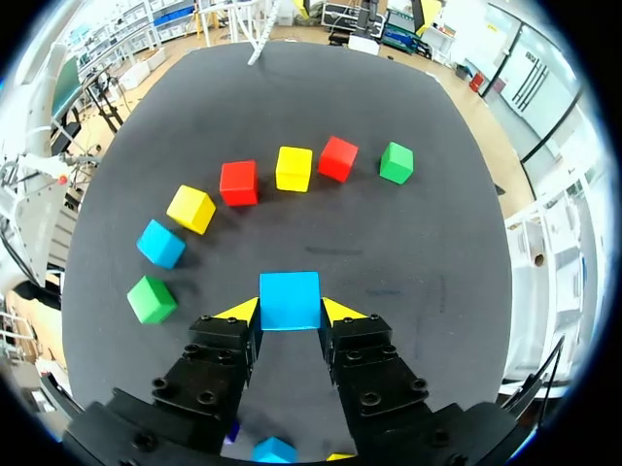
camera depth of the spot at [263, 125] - 0.232 m
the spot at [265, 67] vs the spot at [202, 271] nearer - the spot at [202, 271]
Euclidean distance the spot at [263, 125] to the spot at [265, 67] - 0.177 m
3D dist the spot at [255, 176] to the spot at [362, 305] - 0.150 m
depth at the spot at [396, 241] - 0.188 m
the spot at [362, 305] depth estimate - 0.165 m
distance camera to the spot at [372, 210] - 0.198 m
